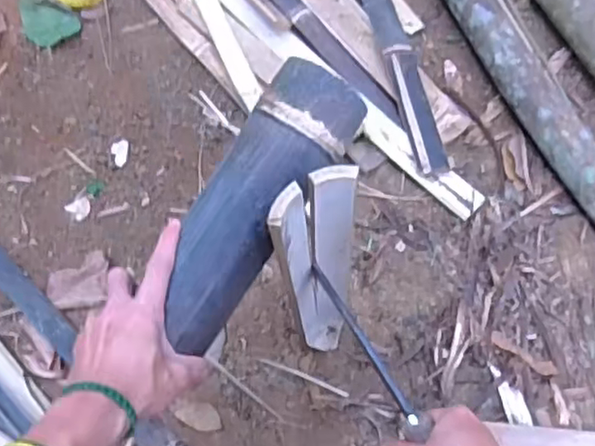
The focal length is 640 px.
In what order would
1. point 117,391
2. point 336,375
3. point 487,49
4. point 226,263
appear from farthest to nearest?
1. point 487,49
2. point 336,375
3. point 226,263
4. point 117,391

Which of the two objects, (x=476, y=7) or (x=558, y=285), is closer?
(x=558, y=285)

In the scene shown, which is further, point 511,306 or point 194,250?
point 511,306

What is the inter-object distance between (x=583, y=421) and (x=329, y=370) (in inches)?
12.18

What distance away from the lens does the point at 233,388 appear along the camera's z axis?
0.802 metres

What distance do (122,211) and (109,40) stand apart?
27.4 cm

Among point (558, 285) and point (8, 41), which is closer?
point (558, 285)

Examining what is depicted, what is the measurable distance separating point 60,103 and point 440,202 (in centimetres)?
55.8

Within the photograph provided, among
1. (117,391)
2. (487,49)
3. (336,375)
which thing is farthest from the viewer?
(487,49)

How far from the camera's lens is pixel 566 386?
764 millimetres

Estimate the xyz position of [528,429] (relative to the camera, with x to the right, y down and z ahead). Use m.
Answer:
(0.277, 0.248, 0.754)

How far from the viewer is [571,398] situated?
76.3cm

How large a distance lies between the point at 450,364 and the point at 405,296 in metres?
0.102

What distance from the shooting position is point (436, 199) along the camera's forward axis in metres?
0.876

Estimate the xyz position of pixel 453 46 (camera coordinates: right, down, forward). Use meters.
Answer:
(0.234, -0.262, 0.967)

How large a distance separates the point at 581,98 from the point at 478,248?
11.69 inches

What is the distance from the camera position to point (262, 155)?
54.3cm

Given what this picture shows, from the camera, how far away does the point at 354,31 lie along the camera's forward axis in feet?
3.162

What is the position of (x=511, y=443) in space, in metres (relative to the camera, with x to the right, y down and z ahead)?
(0.255, 0.263, 0.750)

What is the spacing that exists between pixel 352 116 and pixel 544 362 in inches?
16.41

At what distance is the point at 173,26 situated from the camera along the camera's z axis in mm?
971

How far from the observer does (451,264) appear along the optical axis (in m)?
0.842

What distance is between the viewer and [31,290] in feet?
2.783
